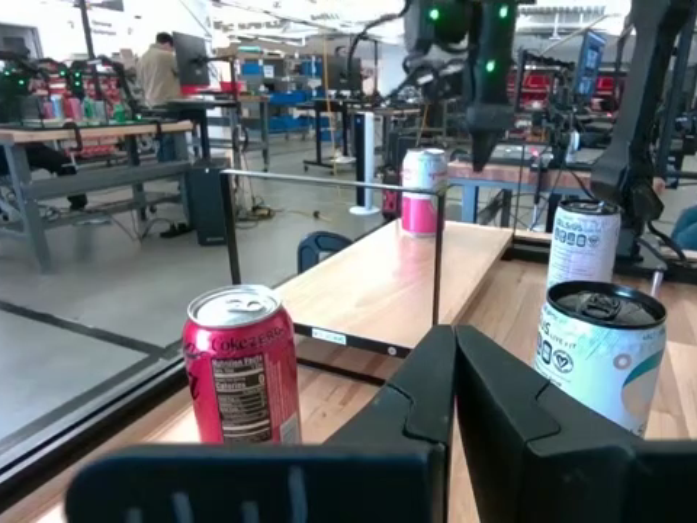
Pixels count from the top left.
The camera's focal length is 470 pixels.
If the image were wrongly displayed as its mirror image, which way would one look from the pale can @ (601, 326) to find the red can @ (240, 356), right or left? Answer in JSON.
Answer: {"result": "right"}
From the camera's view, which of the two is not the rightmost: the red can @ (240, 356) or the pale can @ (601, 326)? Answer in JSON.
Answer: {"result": "the red can"}
